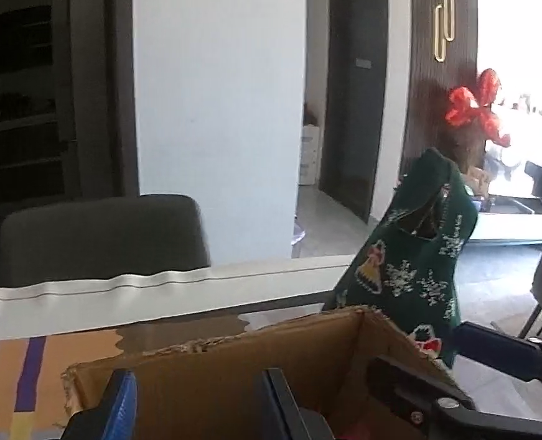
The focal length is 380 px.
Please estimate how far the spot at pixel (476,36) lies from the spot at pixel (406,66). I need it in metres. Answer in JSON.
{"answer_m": 0.71}
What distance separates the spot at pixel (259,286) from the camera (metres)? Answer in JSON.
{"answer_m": 0.60}
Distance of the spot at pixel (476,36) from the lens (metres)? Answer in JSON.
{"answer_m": 2.28}
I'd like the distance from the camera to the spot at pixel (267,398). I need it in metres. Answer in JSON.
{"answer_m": 0.10}
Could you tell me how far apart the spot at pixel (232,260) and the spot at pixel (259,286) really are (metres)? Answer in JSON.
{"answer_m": 0.94}
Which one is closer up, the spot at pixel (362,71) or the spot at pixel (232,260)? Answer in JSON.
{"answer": "spot at pixel (232,260)"}
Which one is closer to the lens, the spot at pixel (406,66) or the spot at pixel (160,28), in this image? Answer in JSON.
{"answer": "spot at pixel (160,28)"}
